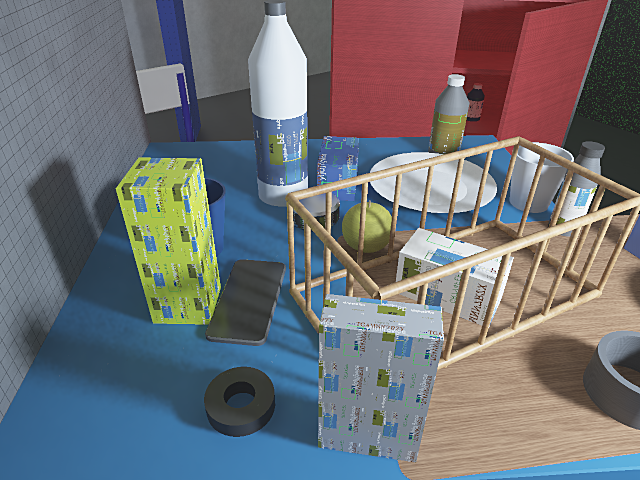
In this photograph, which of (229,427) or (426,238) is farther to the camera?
(426,238)

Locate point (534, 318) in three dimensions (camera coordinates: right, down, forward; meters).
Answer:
(0.263, 0.096, 0.586)

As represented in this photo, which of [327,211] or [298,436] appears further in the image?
[327,211]

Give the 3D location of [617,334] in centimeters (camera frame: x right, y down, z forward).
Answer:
(32.2, 10.2, 51.7)

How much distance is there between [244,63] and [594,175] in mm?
3893

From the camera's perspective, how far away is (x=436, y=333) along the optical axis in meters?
0.356

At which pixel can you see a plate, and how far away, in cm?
(439,184), 87.7 cm

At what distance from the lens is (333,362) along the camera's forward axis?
38.5 cm

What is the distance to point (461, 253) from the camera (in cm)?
59.8

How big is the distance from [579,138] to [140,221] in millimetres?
3578

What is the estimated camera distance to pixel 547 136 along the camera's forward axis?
1.580 meters

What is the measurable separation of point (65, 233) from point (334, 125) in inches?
49.82

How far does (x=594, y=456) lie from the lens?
45.4 cm

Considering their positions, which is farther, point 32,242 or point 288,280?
point 288,280

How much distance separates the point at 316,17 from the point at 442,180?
12.740 ft

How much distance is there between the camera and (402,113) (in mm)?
1696

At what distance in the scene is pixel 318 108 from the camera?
3.821 metres

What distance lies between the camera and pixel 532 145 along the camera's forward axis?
662 millimetres
